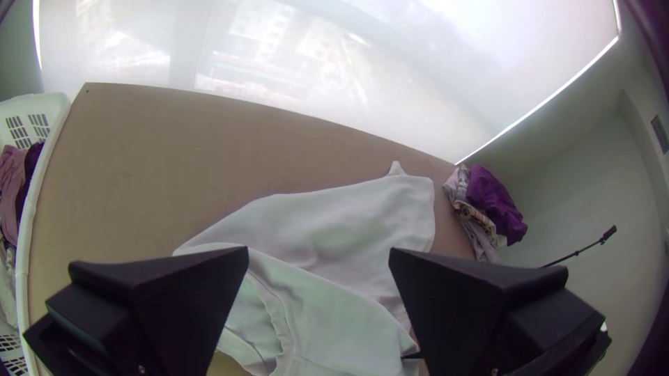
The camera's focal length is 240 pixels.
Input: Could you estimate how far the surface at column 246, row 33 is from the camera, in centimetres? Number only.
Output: 48.1
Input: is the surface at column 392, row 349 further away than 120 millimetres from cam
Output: yes
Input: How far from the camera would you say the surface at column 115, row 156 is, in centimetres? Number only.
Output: 26.7
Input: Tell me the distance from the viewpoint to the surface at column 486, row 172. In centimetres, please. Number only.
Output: 63.1
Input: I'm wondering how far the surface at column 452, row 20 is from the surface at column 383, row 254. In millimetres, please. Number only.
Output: 637
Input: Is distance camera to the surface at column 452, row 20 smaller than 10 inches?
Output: no
